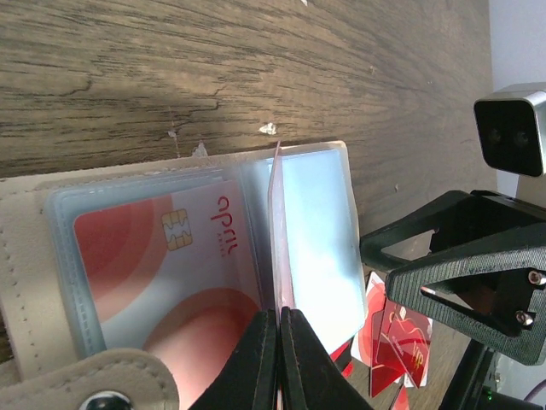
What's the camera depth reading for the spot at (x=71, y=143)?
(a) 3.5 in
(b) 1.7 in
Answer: a
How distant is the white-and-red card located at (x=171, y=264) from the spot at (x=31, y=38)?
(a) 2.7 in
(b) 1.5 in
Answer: a
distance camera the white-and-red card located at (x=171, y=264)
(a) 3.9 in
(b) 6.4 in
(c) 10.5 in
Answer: a
